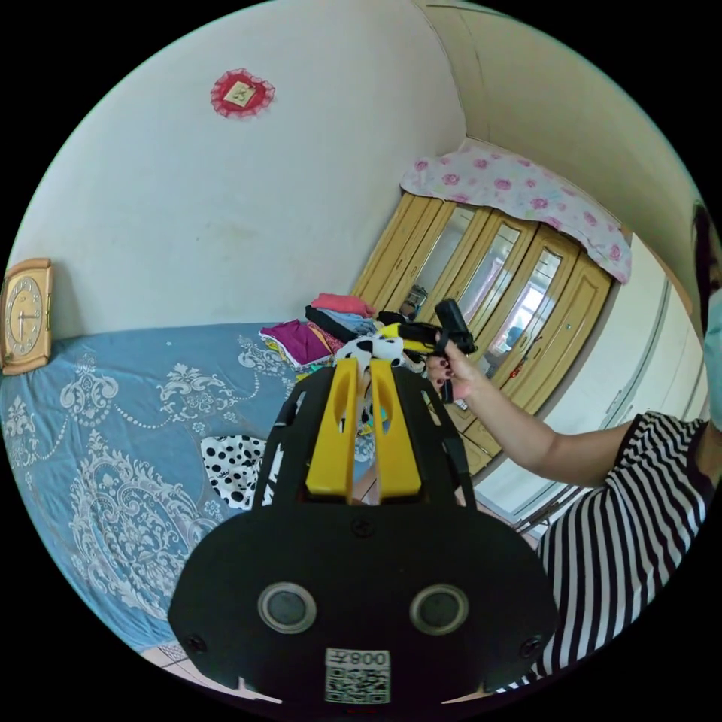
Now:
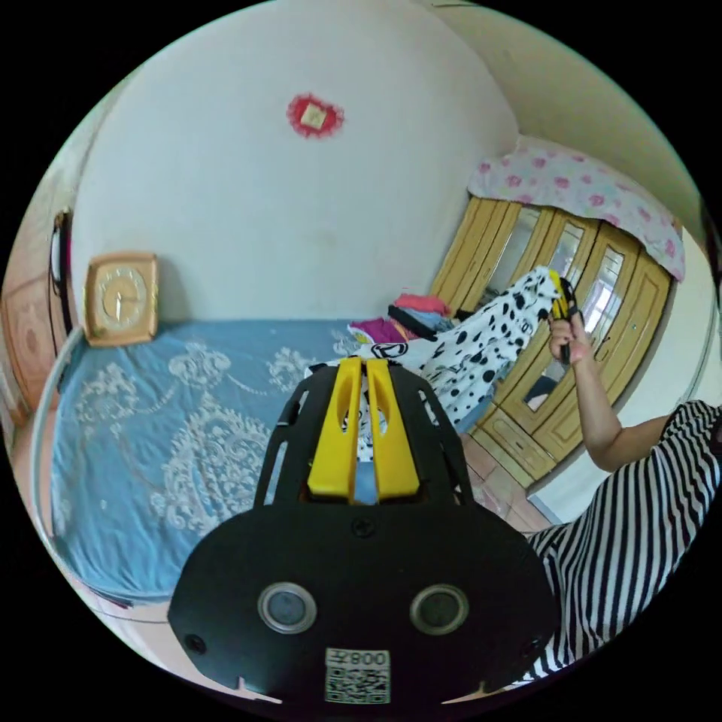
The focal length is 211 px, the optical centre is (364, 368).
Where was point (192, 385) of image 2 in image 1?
[80, 421]
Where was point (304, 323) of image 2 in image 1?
[207, 331]
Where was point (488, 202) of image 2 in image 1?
[421, 200]
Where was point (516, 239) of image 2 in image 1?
[446, 239]
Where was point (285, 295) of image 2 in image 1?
[185, 298]
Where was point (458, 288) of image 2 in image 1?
[382, 287]
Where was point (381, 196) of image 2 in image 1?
[302, 185]
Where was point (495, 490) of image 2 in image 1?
hidden
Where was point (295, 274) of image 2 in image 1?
[196, 273]
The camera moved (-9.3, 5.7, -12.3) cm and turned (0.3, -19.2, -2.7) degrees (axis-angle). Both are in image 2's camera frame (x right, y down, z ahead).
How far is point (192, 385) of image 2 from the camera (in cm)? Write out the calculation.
Same point in image 1: (80, 421)
Lens distortion: too large to triangulate
Estimated depth ≈ 60.7 cm
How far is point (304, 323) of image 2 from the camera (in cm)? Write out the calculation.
Same point in image 1: (207, 331)
Lens distortion: too large to triangulate
Estimated depth ≈ 125.9 cm
